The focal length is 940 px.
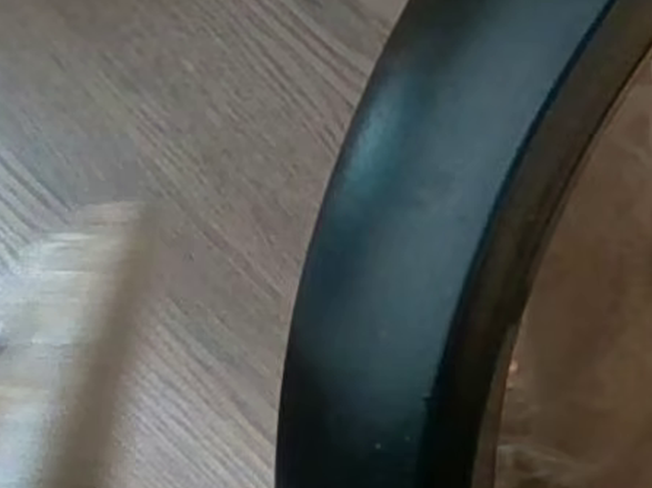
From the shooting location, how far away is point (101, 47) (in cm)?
46.0

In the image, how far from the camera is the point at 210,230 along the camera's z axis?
455mm

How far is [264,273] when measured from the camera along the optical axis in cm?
45.0

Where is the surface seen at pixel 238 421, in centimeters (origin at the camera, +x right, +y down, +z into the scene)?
(-4.4, 8.8, 45.9)

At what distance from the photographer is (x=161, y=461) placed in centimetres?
47.4

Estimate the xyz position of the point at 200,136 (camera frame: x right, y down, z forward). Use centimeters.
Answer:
(-6.0, -5.1, 45.2)

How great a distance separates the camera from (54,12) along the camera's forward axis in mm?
465

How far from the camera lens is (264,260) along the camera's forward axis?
449 millimetres

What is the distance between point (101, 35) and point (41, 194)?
8.5cm

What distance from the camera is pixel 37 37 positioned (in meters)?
0.47

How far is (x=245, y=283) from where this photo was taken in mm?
453

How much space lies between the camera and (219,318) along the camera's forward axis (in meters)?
0.46

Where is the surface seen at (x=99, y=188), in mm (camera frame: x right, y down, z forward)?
(-113, -27, 467)
